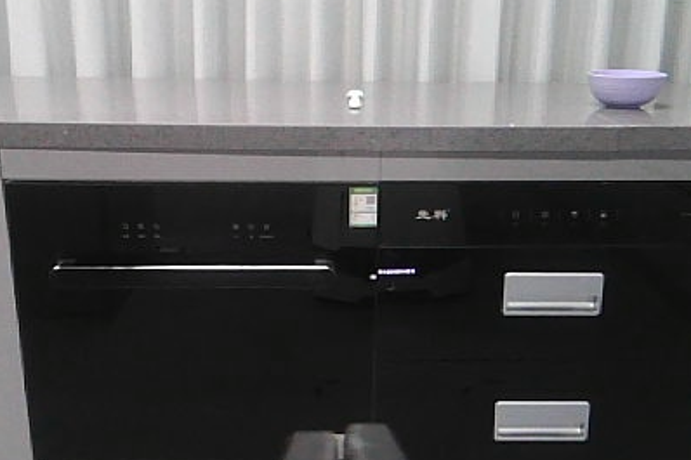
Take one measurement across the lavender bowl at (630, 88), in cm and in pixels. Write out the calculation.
True span ≈ 11.3 cm
Edges: (591, 88), (660, 88)
Apparent span = 660 - 591 = 69 px
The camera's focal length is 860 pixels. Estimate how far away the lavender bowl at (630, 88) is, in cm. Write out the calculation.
Distance from the camera = focal length × true span / apparent span = 860 × 11.3 / 69 = 140.8 cm
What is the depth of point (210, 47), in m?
1.92
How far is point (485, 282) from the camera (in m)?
1.42
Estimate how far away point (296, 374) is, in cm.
145.6
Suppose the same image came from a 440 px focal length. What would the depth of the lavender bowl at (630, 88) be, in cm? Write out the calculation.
Distance from the camera = focal length × true span / apparent span = 440 × 11.3 / 69 = 72.1 cm
